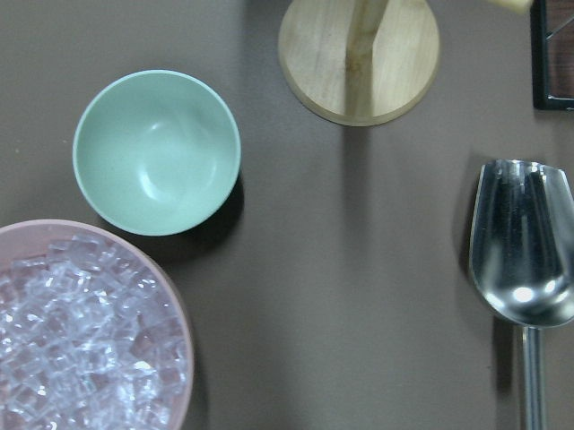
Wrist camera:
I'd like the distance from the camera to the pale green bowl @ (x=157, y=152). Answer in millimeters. Roughly 385 millimeters from the viewpoint.
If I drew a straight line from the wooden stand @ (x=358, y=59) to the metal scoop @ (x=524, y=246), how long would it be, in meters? Just about 0.220 meters.
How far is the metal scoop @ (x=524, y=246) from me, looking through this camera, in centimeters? It's about 35.1 centimeters away.
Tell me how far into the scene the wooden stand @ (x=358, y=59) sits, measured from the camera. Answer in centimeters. 38.2 centimeters from the camera.
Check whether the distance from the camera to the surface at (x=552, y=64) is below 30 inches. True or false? True.
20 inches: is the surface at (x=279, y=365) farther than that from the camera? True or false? False.
